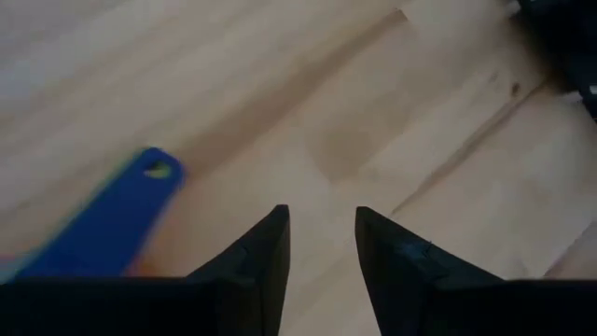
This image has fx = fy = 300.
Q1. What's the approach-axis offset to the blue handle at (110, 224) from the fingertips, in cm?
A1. 3.3 centimeters.

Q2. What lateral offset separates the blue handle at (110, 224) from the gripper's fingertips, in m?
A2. Left: 0.104 meters.

